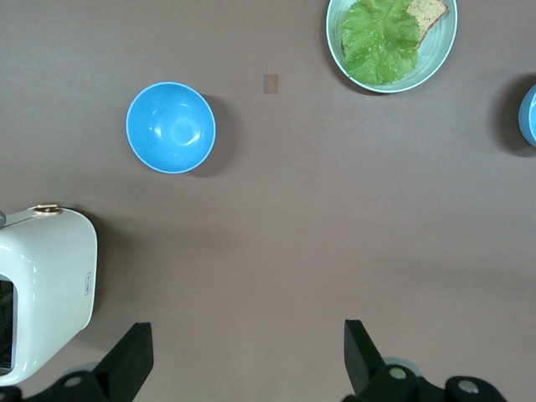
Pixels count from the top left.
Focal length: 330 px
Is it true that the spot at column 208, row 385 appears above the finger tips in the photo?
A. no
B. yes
A
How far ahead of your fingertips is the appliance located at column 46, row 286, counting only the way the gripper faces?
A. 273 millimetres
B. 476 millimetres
A
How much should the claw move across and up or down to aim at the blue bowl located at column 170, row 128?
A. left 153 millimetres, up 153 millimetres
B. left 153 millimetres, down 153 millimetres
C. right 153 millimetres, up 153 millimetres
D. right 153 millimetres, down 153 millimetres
A
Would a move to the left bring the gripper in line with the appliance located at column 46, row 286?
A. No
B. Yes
B
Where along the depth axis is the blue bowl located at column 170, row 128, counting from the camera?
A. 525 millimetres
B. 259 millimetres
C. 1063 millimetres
A
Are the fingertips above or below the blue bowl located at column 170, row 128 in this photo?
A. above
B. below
B
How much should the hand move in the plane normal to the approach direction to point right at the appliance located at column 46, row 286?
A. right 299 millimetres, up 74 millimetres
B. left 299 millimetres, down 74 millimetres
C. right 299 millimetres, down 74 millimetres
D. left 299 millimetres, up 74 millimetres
B
